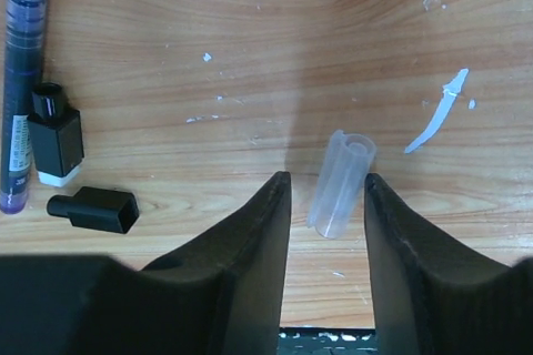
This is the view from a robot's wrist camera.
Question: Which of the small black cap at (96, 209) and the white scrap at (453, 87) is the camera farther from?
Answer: The small black cap is the more distant one.

